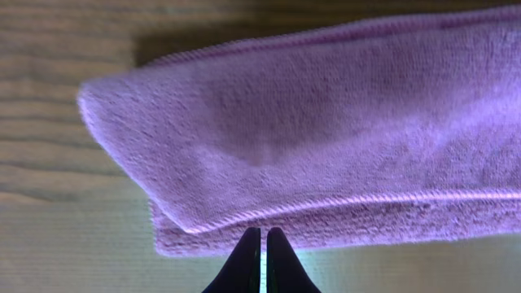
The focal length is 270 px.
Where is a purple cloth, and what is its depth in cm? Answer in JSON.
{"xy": [331, 133], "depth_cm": 10.8}
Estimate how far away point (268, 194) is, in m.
0.121
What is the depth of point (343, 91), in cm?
10.0
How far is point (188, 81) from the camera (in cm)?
9.9
